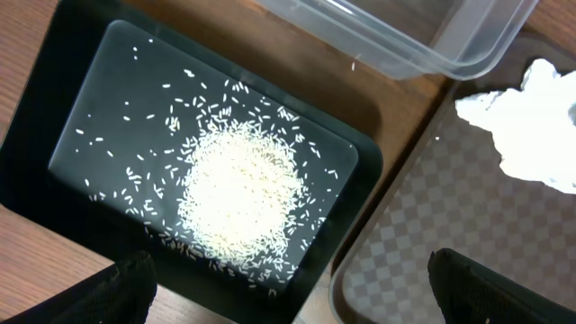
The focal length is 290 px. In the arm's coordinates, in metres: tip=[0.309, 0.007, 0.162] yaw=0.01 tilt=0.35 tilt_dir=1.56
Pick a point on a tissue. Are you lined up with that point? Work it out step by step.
Tissue: pixel (526, 116)
Going straight down, the gripper lands at: (287, 179)
Error right in the image ≈ 0.202 m
Error up in the image ≈ 0.059 m
Image right, in the arm's axes = (cos(yaw), sin(yaw)) = (cos(0.01), sin(0.01)) = (1.000, 0.010)
Image up, in the arm's axes = (-sin(yaw), cos(yaw)) = (-0.010, 1.000)
Move = error right × image right + error up × image up = 0.202 × (1.000, 0.010) + 0.059 × (-0.010, 1.000) = (0.201, 0.061) m
Target = tip + move = (0.309, 0.007) + (0.201, 0.061) = (0.510, 0.068) m
Length of the move = √(0.201² + 0.061²) = 0.210 m
Lined up (within 0.02 m)? 0.210 ≥ 0.02, so no
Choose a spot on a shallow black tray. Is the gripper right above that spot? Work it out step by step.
Shallow black tray: pixel (49, 202)
Going straight down, the gripper lands at: (287, 179)
Error right in the image ≈ -0.210 m
Error up in the image ≈ -0.022 m
Image right, in the arm's axes = (cos(yaw), sin(yaw)) = (cos(0.01), sin(0.01)) = (1.000, 0.010)
Image up, in the arm's axes = (-sin(yaw), cos(yaw)) = (-0.010, 1.000)
Move = error right × image right + error up × image up = -0.210 × (1.000, 0.010) + (-0.022) × (-0.010, 1.000) = (-0.210, -0.024) m
Target = tip + move = (0.309, 0.007) + (-0.210, -0.024) = (0.099, -0.017) m
Length of the move = √((-0.210)² + (-0.024)²) = 0.211 m
Lined up (within 0.02 m)? 0.211 ≥ 0.02, so no
